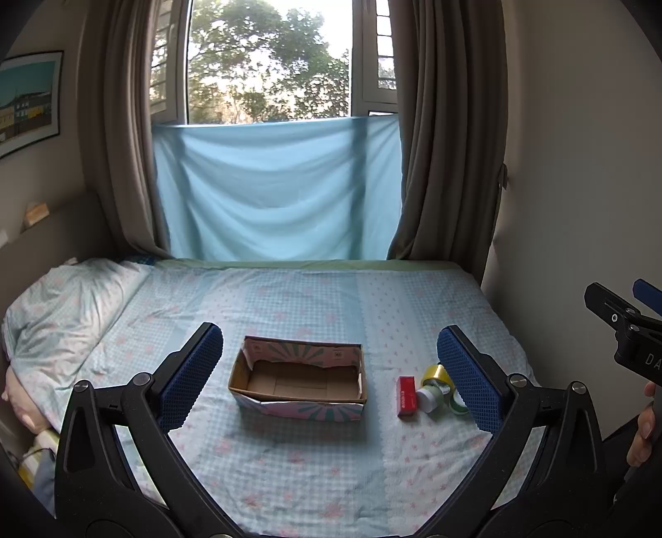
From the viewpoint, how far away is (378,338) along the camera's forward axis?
76.1 centimetres

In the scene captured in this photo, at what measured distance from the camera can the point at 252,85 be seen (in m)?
0.999

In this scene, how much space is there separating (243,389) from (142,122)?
1.223m

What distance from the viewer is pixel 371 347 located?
0.732 m

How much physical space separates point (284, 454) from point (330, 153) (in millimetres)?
1156

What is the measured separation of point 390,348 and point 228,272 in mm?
739

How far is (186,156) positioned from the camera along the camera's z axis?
1.097m

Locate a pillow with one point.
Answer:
[62,306]

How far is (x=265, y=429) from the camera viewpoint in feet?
1.620

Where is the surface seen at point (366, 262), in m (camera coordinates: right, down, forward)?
(0.157, 0.039, 1.126)

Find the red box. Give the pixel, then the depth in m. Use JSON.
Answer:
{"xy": [406, 395], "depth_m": 0.546}

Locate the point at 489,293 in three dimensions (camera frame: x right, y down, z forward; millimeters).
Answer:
(785, 194, 1086)

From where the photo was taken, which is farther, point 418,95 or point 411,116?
point 411,116

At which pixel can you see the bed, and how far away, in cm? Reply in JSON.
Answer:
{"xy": [331, 302], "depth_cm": 90.9}

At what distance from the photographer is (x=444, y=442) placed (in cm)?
44.0

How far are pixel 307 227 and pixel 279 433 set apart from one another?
39.06 inches

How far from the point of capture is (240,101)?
1.032 metres

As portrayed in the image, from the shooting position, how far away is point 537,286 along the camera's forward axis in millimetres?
745

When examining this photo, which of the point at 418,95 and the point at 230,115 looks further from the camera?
the point at 230,115
